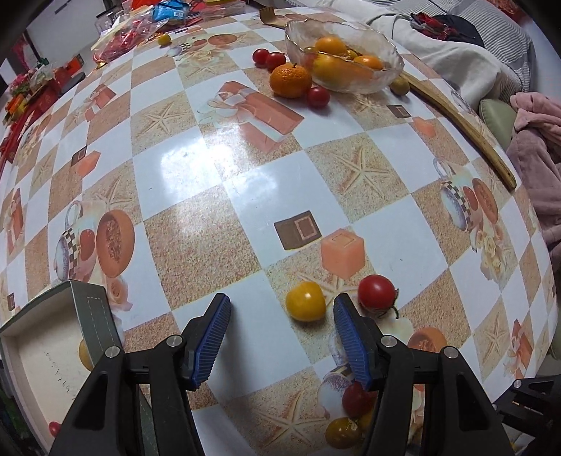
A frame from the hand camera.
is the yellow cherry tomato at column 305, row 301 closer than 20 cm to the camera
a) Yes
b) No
a
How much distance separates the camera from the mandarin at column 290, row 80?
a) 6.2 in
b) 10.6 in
a
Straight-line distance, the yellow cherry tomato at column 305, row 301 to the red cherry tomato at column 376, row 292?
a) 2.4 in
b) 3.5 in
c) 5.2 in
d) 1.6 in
d
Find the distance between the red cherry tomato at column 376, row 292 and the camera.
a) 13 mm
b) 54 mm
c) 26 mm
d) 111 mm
d
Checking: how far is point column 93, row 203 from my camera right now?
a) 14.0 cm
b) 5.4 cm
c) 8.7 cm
a
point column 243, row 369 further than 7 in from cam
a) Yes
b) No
b
